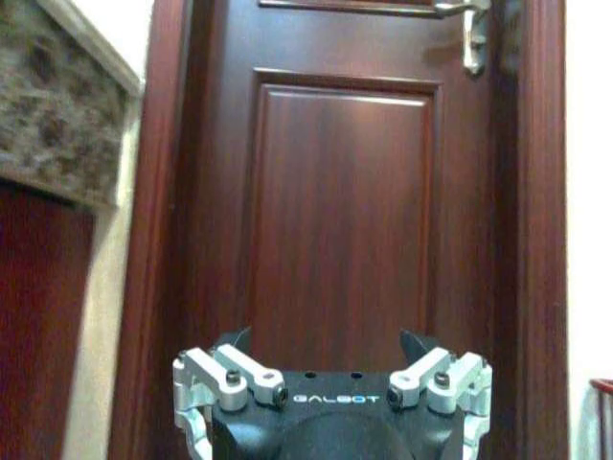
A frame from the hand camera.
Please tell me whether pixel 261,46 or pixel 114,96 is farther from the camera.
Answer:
pixel 261,46
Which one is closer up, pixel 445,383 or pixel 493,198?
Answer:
pixel 445,383
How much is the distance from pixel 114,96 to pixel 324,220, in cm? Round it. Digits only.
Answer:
45
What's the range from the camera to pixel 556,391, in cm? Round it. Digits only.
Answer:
54
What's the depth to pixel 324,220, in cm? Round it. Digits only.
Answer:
70
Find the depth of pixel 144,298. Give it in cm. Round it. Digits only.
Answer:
58
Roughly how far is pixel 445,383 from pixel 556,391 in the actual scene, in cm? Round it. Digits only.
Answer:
58
